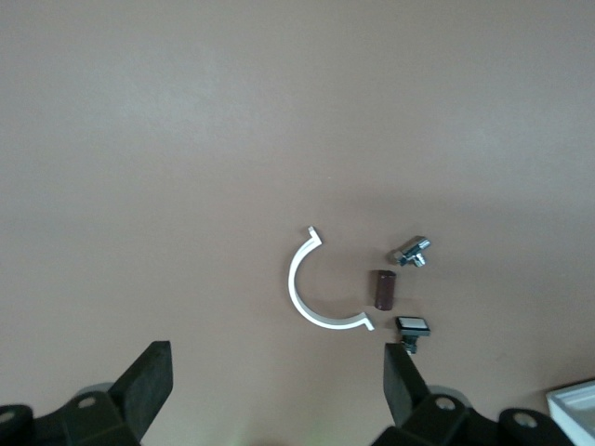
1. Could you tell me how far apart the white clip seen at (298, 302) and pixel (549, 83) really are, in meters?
roughly 0.510 meters
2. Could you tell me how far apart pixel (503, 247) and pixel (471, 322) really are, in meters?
roughly 0.140 meters
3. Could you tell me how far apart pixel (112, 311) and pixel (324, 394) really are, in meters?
roughly 0.399 meters
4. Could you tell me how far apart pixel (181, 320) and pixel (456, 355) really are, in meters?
roughly 0.485 meters
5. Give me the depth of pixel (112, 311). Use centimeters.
roughly 61.4 centimeters
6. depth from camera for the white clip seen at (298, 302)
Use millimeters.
roughly 591 millimeters
